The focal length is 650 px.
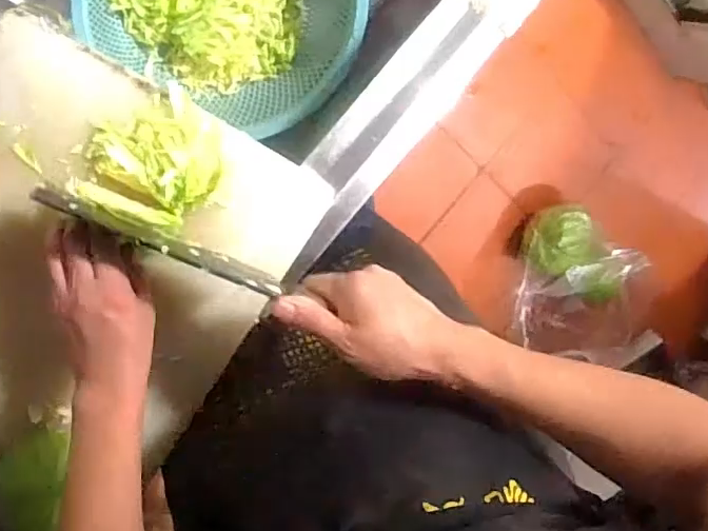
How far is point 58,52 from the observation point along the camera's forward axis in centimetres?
46.9

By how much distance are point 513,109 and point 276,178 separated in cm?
98.5

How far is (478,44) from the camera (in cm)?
58.9

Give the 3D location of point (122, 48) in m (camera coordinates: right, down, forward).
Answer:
(-0.250, -0.240, 0.649)

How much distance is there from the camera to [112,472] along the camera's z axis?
420 mm

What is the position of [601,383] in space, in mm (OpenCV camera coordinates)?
(166, 78, 405)

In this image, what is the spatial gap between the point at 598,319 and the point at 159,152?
129.6 cm

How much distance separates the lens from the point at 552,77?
142.8cm

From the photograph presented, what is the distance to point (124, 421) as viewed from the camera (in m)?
0.441

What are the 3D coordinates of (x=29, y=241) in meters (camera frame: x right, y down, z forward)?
(-0.282, -0.021, 0.516)

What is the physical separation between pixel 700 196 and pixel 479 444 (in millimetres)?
1618

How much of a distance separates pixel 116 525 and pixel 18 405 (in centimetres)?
22.3

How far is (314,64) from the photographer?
68.5 centimetres

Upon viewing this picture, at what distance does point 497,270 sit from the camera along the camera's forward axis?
1.506 meters

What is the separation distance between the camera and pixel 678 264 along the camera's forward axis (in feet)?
5.256

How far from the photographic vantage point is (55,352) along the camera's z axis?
55.6 centimetres

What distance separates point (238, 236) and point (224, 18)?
257 millimetres

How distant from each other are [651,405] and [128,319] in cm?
37.1
